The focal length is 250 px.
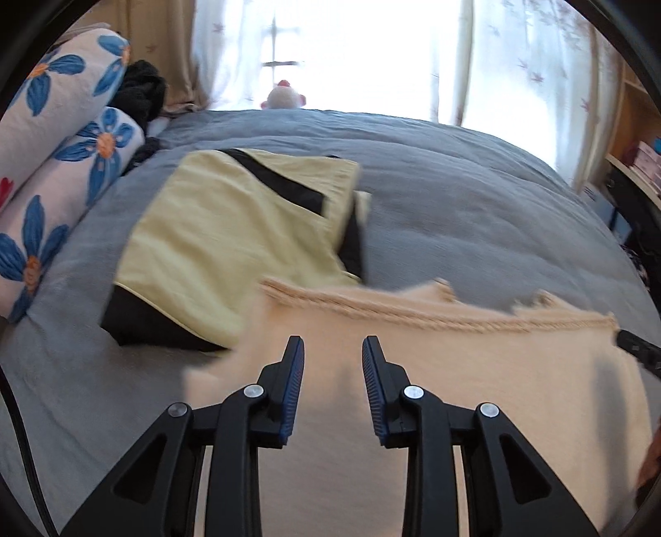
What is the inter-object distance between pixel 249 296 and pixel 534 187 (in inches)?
28.55

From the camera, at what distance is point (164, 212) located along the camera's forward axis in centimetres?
24.8

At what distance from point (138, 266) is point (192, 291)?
70 mm

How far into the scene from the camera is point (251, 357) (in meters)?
0.170

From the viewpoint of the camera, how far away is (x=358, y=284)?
223 millimetres

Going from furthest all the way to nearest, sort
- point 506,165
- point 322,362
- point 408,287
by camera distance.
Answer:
point 506,165 → point 408,287 → point 322,362

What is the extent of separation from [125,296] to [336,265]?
202mm

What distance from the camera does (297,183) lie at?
30.9 centimetres

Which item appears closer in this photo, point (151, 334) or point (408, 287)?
point (151, 334)

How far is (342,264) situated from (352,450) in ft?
0.510

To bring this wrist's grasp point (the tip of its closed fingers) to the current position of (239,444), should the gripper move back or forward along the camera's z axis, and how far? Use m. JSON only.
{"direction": "back", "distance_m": 0.078}

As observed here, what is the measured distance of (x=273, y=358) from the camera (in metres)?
0.169

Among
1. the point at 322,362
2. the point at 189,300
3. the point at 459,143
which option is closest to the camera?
the point at 322,362

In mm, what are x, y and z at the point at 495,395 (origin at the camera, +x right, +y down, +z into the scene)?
(133, 92, 157)

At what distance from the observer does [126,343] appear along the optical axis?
189 millimetres

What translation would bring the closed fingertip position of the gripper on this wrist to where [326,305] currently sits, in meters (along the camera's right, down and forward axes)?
(-0.001, -0.016, 0.058)

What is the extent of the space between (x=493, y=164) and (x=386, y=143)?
0.331 meters

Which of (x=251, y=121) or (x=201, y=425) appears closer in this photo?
(x=201, y=425)

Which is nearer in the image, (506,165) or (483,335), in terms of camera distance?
(483,335)

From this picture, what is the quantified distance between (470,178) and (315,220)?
0.371 meters

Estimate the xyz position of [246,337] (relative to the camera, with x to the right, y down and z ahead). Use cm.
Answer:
(-6.0, 4.2, 17.7)

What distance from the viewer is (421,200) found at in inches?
14.11

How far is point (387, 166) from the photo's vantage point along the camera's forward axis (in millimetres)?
418

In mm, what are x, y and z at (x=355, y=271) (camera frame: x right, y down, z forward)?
(24, -8, 233)

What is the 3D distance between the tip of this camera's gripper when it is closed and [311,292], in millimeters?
66

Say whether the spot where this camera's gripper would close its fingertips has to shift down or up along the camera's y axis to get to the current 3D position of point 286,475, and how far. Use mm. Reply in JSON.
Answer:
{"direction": "down", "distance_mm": 91}

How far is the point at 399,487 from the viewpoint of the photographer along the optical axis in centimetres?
12.2
